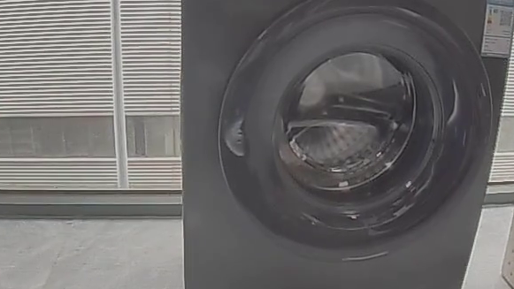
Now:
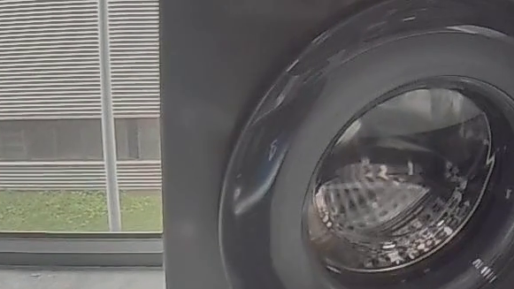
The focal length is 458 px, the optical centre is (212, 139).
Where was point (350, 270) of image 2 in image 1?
[311, 187]
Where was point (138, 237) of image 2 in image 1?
[153, 192]
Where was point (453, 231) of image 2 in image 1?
[388, 162]
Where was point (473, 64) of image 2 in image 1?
[389, 39]
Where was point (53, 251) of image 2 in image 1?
[83, 204]
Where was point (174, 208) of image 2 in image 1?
[189, 130]
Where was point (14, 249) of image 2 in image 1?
[50, 203]
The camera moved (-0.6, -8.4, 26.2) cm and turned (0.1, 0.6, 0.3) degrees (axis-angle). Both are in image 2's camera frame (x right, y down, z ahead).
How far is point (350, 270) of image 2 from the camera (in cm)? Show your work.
Same point in image 1: (311, 187)
Lens distortion: too large to triangulate
Depth by eye ≈ 59.4 cm
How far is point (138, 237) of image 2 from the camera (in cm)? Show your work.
Same point in image 1: (153, 192)
Lens distortion: small
Corrected for the turn = (153, 192) rotated by (-0.1, -0.6, -0.3) degrees = (148, 193)
Parallax in y = 193 - 237 = -44 px
Pixels from centre = 193 - 139 = 54 px
Depth = (focal length · move down - pixels from centre · move ahead) / parallax = (458 · (-8.4) - 54 · 26.2) / (-44) = (-3847.2 - 1414.8) / (-44) = -5262 / (-44) = 119.6 cm
